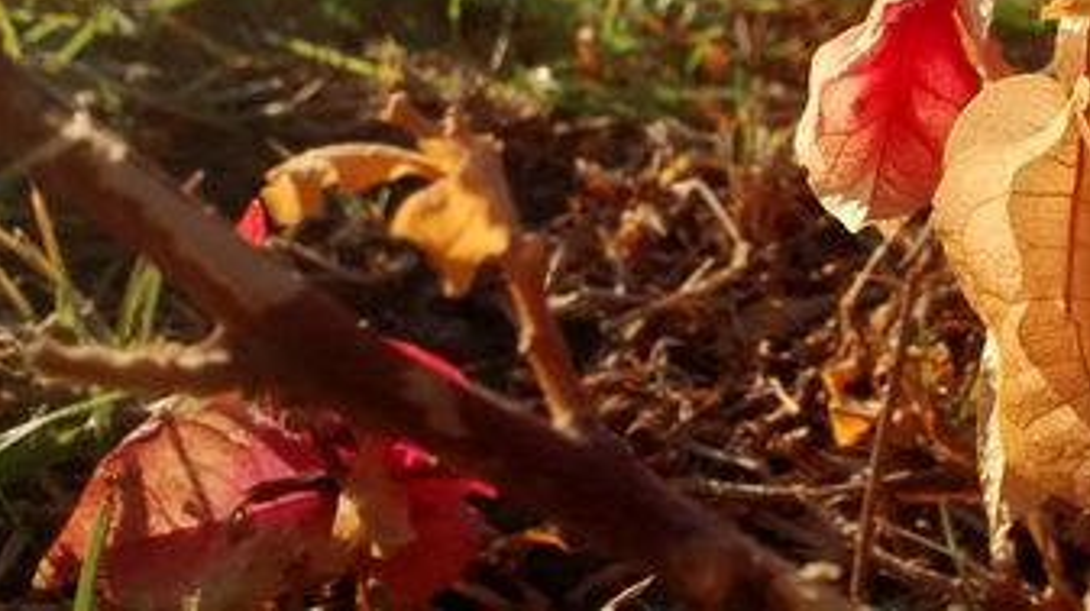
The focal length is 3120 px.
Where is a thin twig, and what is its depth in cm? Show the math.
Location: (884, 428)
Endpoints: (852, 599), (920, 240)
Apparent span = sqrt((920 - 852)**2 + (599 - 240)**2) = 365 px
Actual span ~ 4.1 cm
Distance from the camera = focal length * actual span / apparent span = 3120 * 4.1 / 365 = 35.0 cm
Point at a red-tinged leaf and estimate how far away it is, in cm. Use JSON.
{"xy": [900, 72], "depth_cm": 30.8}
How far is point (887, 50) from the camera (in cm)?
30.9
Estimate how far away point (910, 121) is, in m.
0.307
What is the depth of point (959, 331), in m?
0.430
